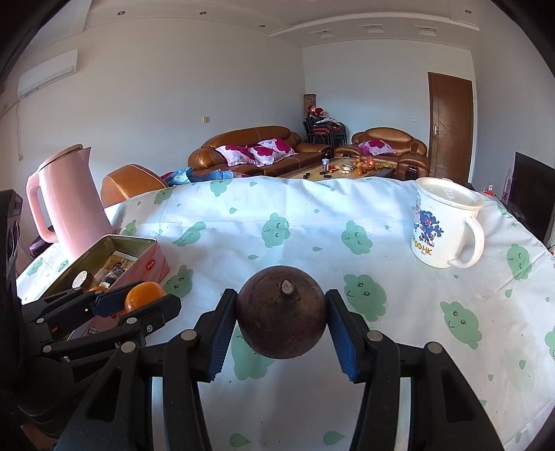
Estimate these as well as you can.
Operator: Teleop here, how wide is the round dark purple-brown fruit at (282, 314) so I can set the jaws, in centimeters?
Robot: Approximately 4.5cm.
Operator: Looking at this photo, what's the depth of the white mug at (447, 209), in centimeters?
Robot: The camera is 18.0cm from the white mug at (447, 209).
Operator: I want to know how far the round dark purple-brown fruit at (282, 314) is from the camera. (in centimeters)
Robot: The round dark purple-brown fruit at (282, 314) sits about 9.2cm away.
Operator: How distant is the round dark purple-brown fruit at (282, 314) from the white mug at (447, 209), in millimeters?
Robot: Somewhere around 215mm.
